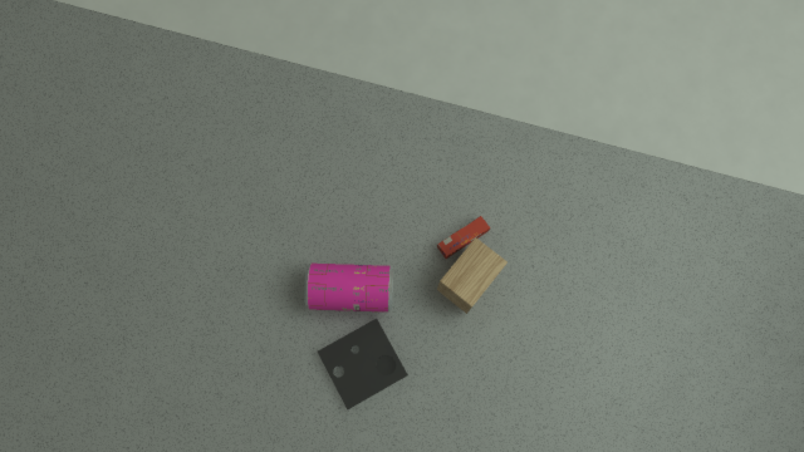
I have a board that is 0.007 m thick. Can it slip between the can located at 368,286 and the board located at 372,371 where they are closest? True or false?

True

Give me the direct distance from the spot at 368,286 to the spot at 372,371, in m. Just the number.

0.125

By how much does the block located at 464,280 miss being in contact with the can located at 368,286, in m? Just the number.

0.065

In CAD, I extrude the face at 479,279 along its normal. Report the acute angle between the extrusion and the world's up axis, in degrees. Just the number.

0

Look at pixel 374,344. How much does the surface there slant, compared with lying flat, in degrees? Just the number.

0

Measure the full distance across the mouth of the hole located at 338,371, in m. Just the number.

0.016

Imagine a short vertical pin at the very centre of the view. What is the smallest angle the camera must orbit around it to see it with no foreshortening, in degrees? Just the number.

75

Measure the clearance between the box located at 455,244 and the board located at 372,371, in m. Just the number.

0.135

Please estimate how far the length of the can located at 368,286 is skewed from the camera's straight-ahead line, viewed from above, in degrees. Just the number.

90

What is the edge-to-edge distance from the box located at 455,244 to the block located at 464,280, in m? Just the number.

0.007

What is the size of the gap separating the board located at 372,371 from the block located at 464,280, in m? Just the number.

0.098

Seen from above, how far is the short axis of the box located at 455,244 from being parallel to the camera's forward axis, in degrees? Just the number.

34

